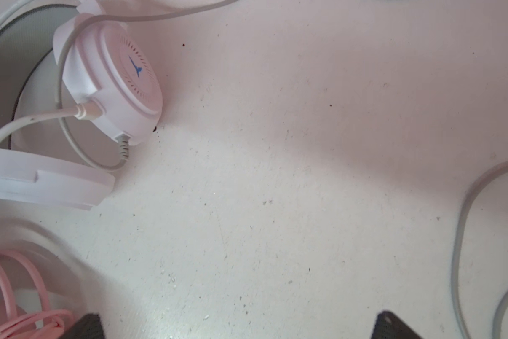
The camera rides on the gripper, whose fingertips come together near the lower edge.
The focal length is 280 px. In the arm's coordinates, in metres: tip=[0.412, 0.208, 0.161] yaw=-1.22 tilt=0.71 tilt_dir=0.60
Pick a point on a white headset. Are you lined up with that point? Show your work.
White headset: at (112, 76)
Spot straight below the gripper: (271, 270)
Gap right in the image ≈ -0.104 m
Gap up in the image ≈ 0.133 m
Image right, in the arm's axes = (cos(yaw), sin(yaw)) = (cos(-1.22), sin(-1.22)) = (0.344, -0.939)
Image up, in the arm's axes = (-sin(yaw), cos(yaw)) = (0.939, 0.344)
Move = gap right × image right + gap up × image up = -0.104 × (0.344, -0.939) + 0.133 × (0.939, 0.344) = (0.089, 0.143) m
New position = tip + move = (0.412, 0.208) + (0.089, 0.143) = (0.501, 0.351) m
Length of the move = √(0.089² + 0.143²) = 0.168 m
Lined up (within 0.02 m)? 0.168 ≥ 0.02, so no
